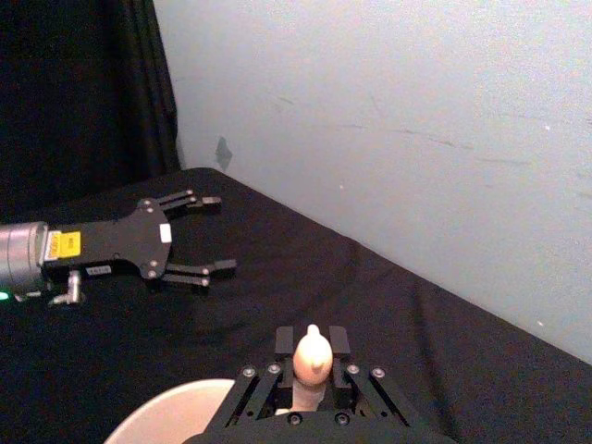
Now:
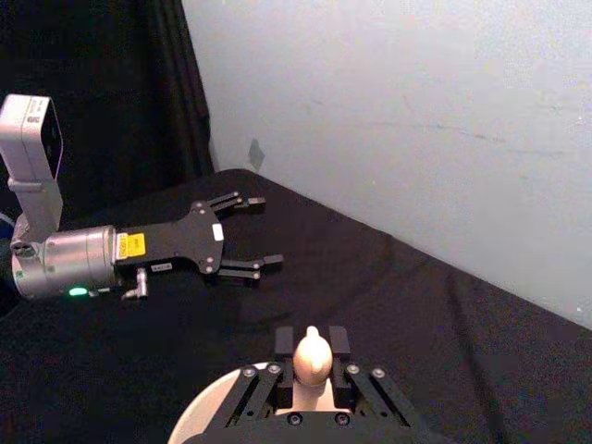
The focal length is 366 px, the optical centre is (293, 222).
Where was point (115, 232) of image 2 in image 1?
[46, 230]
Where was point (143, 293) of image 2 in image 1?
[74, 299]
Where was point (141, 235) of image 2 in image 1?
[78, 234]
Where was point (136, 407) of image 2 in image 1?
[63, 426]
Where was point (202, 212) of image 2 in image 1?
[149, 210]
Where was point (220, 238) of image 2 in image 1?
[168, 239]
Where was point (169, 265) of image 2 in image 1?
[108, 268]
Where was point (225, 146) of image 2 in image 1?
[191, 145]
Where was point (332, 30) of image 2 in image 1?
[303, 27]
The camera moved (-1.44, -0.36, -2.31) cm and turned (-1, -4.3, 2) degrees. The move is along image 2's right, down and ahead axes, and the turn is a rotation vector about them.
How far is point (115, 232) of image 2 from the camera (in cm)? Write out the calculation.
Same point in image 1: (46, 230)
Lens distortion: small
Corrected for the turn = (46, 230) rotated by (1, 4.3, -2) degrees = (84, 231)
Parallax in x = 84 - 115 = -31 px
Pixels from centre = 84 - 293 = -209 px
Depth = (focal length · move right - pixels from centre · move ahead) / parallax = (366 · (-1.44) - (-209) · (-2.31)) / (-31) = (-527.04 - 482.79) / (-31) = -1009.83 / (-31) = 32.6 cm
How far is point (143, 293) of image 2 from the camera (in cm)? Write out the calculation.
Same point in image 1: (74, 299)
Lens distortion: small
Corrected for the turn = (74, 299) rotated by (1, 4.3, -2) degrees = (113, 296)
Parallax in x = 113 - 143 = -30 px
Pixels from centre = 113 - 293 = -180 px
Depth = (focal length · move right - pixels from centre · move ahead) / parallax = (366 · (-1.44) - (-180) · (-2.31)) / (-30) = (-527.04 - 415.8) / (-30) = -942.84 / (-30) = 31.4 cm
